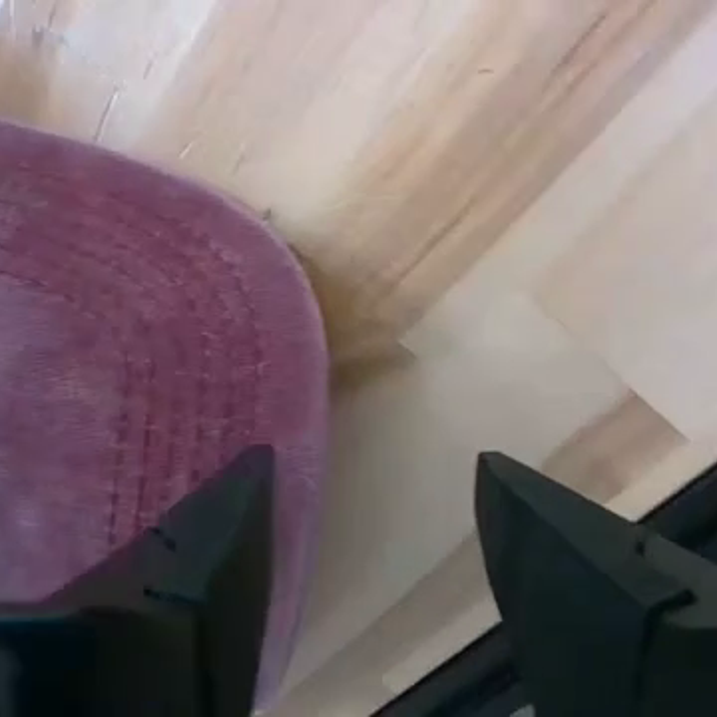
To be aimed dead at the maroon hat located at (28, 321), I should move in my camera view up.
To be level with the maroon hat located at (28, 321), the gripper must still advance 4.8 centimetres.
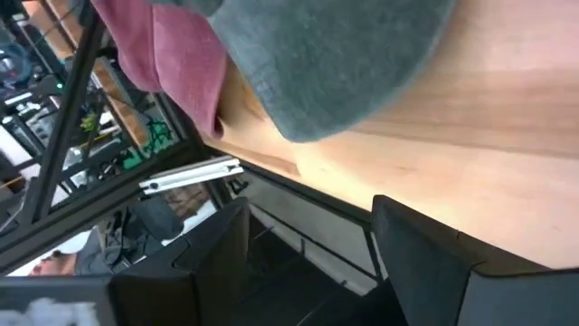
To be aimed dead at the maroon hat located at (172, 51), I should move in my camera view up.
To be level with the maroon hat located at (172, 51), the gripper must still advance 14.9 centimetres.
